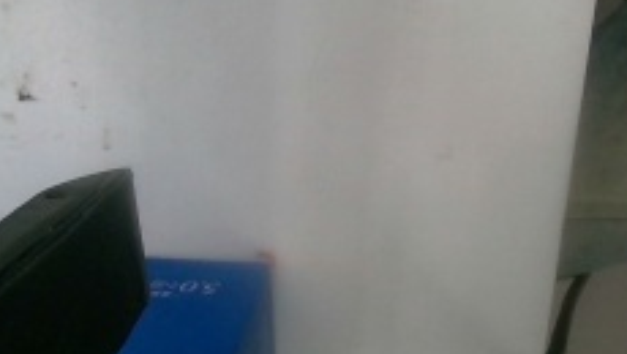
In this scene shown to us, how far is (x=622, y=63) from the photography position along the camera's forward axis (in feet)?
1.271

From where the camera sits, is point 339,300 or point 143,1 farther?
point 339,300

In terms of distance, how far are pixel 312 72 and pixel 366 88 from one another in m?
0.026

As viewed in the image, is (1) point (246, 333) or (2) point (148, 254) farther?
(2) point (148, 254)

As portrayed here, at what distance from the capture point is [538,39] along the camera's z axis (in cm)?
25.4

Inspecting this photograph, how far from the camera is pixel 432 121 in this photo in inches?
10.65

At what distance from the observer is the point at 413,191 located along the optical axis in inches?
11.11

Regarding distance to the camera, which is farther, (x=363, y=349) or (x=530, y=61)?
(x=363, y=349)

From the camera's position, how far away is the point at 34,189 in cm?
30.3

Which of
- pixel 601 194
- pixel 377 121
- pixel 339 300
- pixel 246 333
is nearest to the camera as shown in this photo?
pixel 246 333

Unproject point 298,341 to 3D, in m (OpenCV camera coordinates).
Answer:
(-0.007, 0.087, 0.315)

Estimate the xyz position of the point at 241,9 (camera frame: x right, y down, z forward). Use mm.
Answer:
(-31, -74, 264)

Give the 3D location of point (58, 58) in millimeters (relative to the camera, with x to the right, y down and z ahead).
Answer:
(-115, -54, 280)

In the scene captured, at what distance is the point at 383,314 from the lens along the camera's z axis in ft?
1.001

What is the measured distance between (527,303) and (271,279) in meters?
0.132

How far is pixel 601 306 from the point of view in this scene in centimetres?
97.6

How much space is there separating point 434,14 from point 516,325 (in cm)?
16.4

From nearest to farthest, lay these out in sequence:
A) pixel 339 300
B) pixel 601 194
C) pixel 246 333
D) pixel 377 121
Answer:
1. pixel 246 333
2. pixel 377 121
3. pixel 339 300
4. pixel 601 194

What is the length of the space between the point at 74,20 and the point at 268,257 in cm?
14.1

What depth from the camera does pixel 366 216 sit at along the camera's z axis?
28.9cm

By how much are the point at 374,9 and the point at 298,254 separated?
125mm

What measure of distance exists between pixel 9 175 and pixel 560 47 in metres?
0.267

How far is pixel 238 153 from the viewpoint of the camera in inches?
11.24
